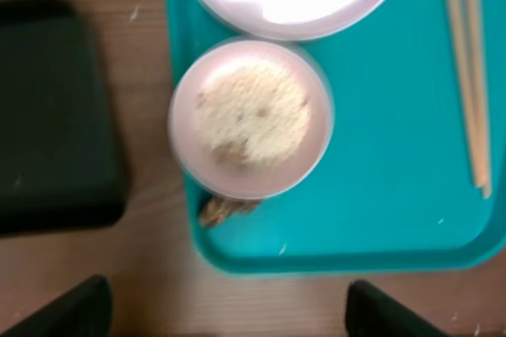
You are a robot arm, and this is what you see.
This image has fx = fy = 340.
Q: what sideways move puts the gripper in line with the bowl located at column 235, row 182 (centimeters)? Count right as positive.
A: 0.5
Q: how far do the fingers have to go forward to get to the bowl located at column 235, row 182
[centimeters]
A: 18.3
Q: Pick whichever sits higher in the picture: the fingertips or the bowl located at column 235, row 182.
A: the bowl located at column 235, row 182
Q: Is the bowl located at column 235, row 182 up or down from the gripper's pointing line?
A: down
